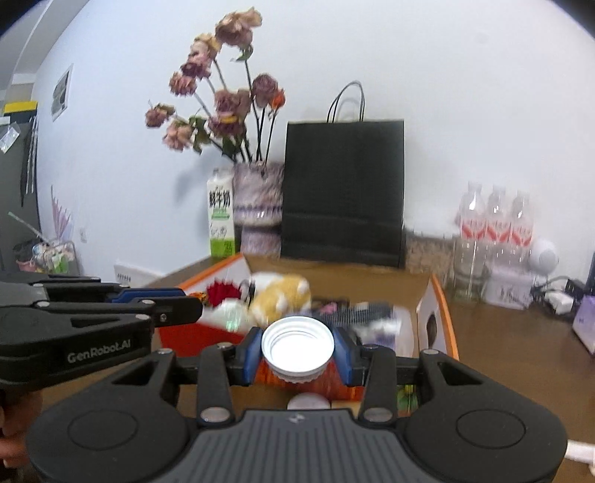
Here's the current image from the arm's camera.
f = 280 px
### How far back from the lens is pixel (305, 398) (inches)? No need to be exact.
Roughly 10 in from the viewpoint.

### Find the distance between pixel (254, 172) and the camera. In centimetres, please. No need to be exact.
The camera is 58 cm from pixel (254, 172).

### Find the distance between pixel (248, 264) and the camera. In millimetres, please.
498 mm, roughly.

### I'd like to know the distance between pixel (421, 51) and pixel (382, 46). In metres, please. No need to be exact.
Somewhere around 0.10 m.

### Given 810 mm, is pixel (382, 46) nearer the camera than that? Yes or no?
Yes.

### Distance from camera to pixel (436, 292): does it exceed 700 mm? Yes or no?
No.

